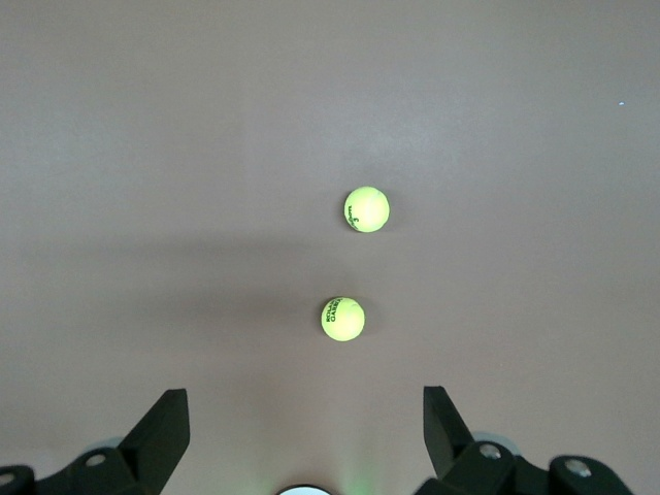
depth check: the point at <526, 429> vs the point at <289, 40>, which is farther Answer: The point at <526, 429>.
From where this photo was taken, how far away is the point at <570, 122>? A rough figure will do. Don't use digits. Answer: Six hundred thirteen millimetres.
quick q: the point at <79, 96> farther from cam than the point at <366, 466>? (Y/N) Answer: N.
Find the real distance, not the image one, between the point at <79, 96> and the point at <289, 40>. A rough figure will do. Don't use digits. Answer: Three hundred twenty-five millimetres.
